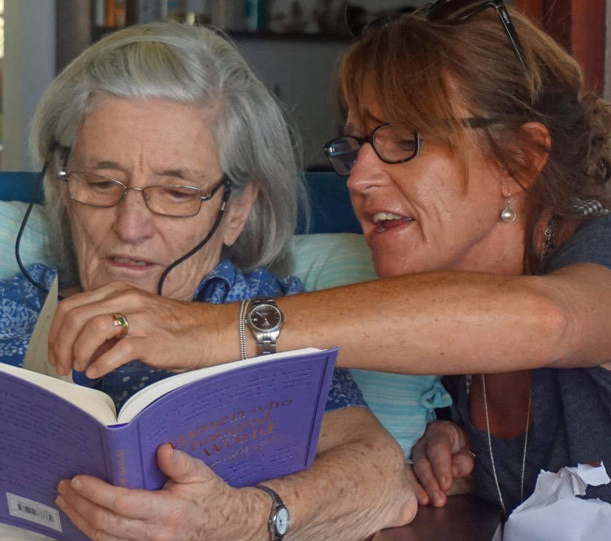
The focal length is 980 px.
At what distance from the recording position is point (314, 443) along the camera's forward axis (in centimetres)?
131

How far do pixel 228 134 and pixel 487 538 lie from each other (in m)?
0.80

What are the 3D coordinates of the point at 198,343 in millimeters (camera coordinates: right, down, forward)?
(-124, 84, 1132)

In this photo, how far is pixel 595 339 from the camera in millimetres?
1152

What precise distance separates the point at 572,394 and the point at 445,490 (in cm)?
28

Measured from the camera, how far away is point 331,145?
5.22ft

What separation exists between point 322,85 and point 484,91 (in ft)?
12.2

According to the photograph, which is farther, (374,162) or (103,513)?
(374,162)

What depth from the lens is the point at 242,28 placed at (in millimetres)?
5036

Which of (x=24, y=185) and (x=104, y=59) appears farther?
(x=24, y=185)

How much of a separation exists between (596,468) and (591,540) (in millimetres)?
96

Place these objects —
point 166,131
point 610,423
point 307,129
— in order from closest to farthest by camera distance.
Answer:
1. point 610,423
2. point 166,131
3. point 307,129

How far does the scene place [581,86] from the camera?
1.59 m

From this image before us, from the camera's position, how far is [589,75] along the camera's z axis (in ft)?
7.85

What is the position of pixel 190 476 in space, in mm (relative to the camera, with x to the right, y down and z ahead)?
(-133, 238, 1129)

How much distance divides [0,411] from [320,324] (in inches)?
15.6

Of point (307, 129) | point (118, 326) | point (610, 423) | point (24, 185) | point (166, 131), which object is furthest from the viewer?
point (307, 129)

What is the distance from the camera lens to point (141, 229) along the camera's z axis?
1.60 metres

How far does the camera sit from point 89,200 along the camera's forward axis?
165 cm

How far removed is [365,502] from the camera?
4.54 ft

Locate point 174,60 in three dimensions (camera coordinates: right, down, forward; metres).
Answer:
(-0.22, -0.36, 1.66)

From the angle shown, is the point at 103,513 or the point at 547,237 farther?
the point at 547,237

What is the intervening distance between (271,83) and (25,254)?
11.1 feet
